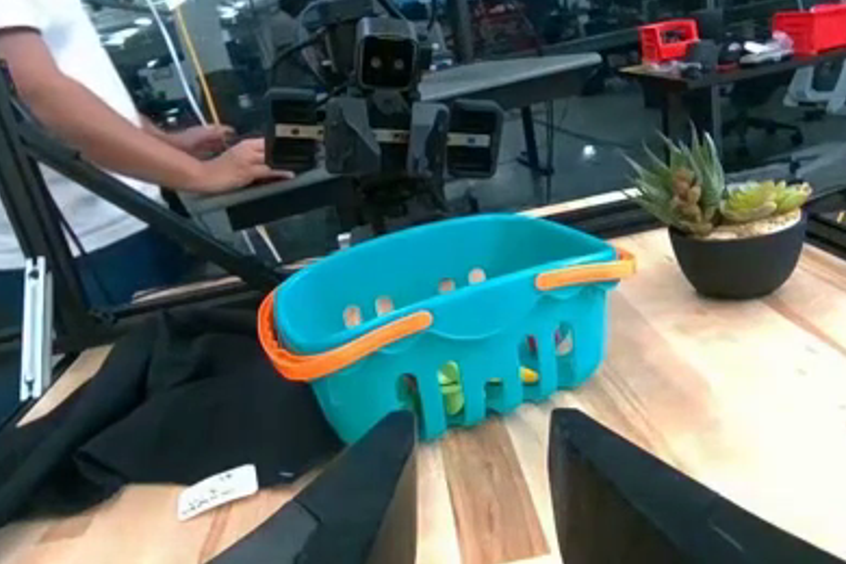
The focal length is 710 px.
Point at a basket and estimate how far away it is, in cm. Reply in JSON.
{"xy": [439, 324], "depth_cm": 39.6}
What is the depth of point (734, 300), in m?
0.56
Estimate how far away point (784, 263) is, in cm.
53.8
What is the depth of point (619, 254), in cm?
44.2
